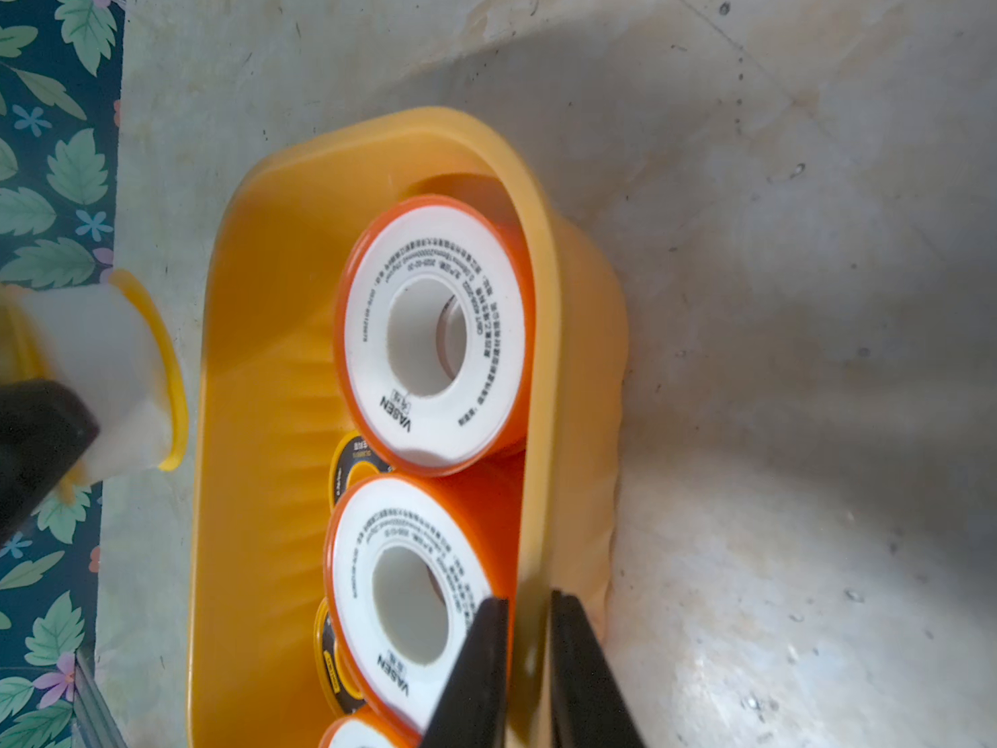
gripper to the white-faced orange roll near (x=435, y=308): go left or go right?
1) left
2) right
1) left

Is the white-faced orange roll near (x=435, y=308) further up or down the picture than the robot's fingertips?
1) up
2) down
1) up

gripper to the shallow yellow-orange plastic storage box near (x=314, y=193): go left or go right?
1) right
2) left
2) left

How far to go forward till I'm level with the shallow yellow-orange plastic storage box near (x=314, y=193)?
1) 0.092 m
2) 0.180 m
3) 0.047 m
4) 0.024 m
1) 0.092 m

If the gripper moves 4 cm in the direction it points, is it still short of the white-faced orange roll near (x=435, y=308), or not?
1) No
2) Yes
2) Yes

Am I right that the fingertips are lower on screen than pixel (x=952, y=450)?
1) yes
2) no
1) yes

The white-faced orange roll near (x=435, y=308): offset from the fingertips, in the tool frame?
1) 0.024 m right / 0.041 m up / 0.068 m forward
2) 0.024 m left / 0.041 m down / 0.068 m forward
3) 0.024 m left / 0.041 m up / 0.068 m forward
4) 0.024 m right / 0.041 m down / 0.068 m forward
3) 0.024 m left / 0.041 m up / 0.068 m forward

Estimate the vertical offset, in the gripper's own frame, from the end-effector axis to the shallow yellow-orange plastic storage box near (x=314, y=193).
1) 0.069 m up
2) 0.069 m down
1) 0.069 m up

